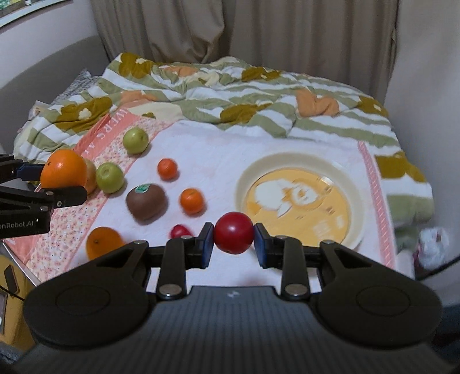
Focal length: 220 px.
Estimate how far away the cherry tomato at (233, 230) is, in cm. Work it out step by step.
Real size ≈ 2.9 cm
Endpoints: (233, 211), (233, 254)
Size in pixels = 254 − 211 = 43 px
Distance = focal length × real size / size in pixels = 220 × 2.9 / 43 = 14.8 cm
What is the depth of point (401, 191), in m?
0.448
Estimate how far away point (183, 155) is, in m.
0.409
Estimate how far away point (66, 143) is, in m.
0.796
